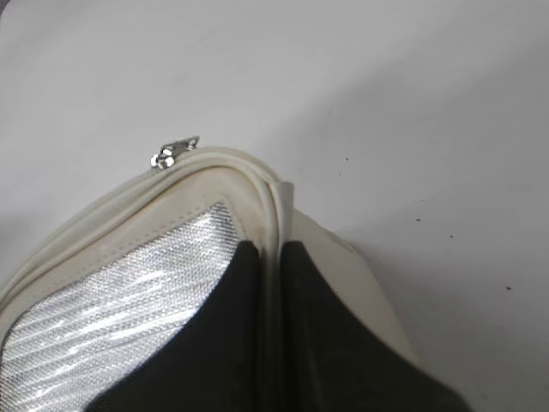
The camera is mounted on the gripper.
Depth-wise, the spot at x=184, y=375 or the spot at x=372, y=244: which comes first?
The spot at x=184, y=375

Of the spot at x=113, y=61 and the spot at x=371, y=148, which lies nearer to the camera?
The spot at x=371, y=148

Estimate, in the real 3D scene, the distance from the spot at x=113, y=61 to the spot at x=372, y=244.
Approx. 0.332 meters

